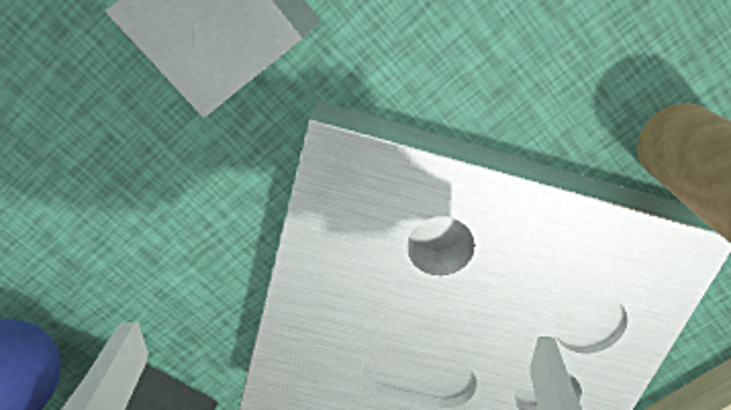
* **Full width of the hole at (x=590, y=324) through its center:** 2.6 cm
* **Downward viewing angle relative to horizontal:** 63°
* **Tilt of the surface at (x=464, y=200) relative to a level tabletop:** 0°
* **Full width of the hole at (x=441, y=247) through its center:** 2.3 cm
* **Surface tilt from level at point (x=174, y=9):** 0°
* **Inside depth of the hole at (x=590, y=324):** 0.3 cm
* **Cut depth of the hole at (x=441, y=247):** 1.7 cm
